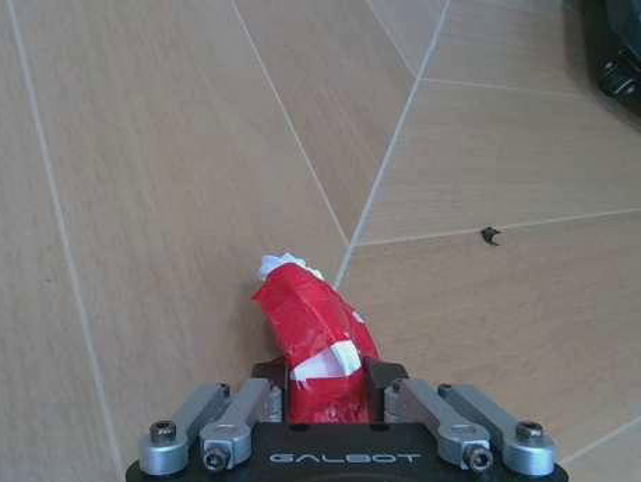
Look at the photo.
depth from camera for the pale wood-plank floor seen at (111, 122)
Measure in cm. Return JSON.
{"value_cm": 26}

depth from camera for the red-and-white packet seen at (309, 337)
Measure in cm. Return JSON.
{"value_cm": 19}

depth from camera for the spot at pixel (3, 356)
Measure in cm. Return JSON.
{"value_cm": 18}

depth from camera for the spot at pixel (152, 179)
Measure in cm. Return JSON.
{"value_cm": 25}

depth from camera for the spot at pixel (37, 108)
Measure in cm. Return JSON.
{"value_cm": 25}

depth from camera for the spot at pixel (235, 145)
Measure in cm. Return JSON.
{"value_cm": 29}

